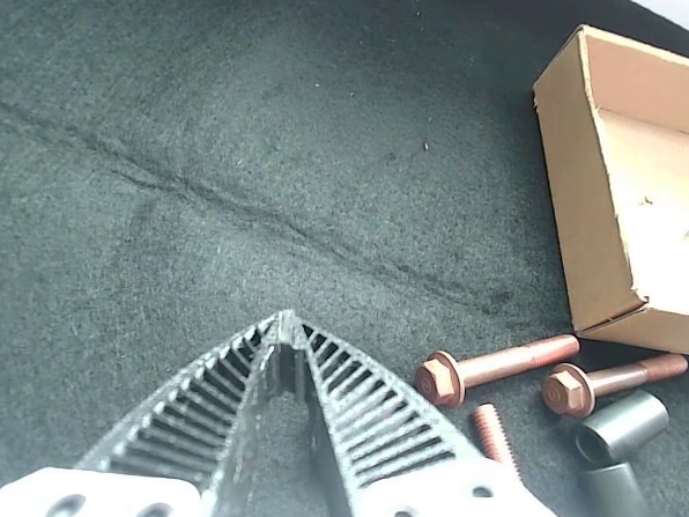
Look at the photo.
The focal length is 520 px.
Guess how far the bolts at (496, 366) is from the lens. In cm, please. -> Approximately 18.6 centimeters.
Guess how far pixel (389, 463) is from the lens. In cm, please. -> Approximately 8.5 centimeters.
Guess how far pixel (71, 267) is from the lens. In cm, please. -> Approximately 16.7 centimeters.
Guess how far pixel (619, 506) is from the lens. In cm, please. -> Approximately 17.5 centimeters.
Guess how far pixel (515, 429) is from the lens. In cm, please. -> Approximately 18.8 centimeters.
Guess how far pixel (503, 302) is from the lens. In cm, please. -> Approximately 21.2 centimeters.
